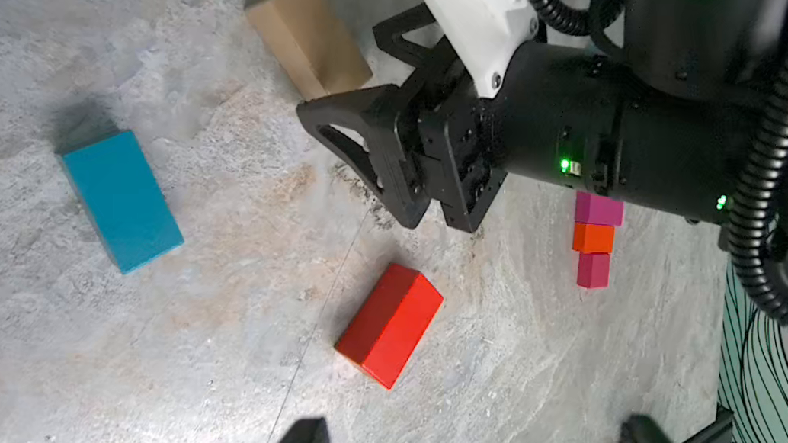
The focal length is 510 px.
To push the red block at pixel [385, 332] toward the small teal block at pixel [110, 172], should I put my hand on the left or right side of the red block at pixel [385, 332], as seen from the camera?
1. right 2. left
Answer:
1
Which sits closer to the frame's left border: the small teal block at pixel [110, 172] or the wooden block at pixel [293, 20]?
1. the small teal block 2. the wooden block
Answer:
1
